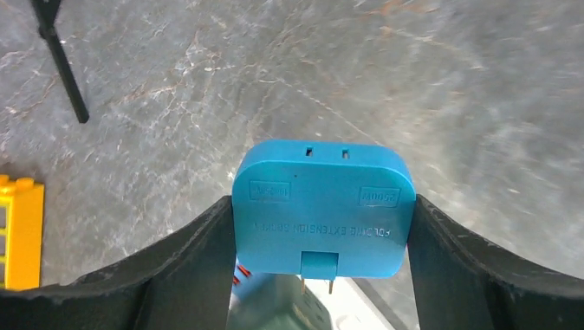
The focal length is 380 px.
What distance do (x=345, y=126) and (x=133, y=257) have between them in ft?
0.691

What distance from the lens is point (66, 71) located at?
249mm

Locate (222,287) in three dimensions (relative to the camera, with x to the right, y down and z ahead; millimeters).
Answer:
(-21, 38, 118)

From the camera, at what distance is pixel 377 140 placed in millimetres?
283

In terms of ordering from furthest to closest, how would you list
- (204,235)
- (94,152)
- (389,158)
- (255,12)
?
(94,152), (255,12), (389,158), (204,235)

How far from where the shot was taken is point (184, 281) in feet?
0.293

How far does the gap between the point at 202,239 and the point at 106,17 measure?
22.6 centimetres

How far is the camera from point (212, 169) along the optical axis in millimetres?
287

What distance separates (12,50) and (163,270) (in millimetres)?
266

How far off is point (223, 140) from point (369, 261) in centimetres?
17.1

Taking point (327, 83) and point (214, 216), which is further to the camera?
point (327, 83)

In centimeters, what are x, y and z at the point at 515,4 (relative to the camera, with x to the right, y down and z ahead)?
(16.8, -12.1, 26.2)

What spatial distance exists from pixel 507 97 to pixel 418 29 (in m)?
0.090

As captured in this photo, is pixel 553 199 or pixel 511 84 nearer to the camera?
pixel 511 84

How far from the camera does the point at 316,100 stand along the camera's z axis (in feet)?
0.907

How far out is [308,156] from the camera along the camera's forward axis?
0.129 m

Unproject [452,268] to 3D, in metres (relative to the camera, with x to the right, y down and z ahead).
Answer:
(0.039, 0.025, 0.088)

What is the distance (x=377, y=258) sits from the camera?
14.1 centimetres

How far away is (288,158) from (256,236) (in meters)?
0.034

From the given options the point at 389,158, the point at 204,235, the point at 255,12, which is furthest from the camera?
the point at 255,12

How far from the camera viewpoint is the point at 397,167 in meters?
0.125

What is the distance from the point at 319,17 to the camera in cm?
26.4

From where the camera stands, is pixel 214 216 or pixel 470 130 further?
pixel 470 130
